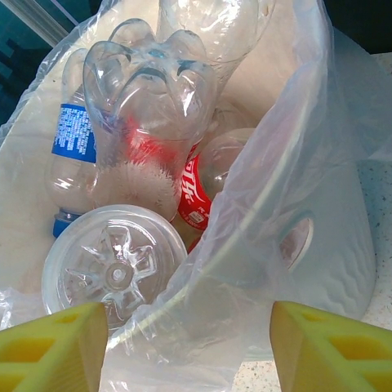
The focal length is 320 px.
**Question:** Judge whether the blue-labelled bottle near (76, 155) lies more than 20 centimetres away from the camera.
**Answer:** yes

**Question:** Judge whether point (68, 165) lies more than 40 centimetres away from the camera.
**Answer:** no

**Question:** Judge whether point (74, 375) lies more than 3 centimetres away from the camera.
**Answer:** yes

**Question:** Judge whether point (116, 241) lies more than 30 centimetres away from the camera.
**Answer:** no

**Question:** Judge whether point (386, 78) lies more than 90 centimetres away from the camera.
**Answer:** no

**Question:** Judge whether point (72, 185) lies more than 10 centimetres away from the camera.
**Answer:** yes

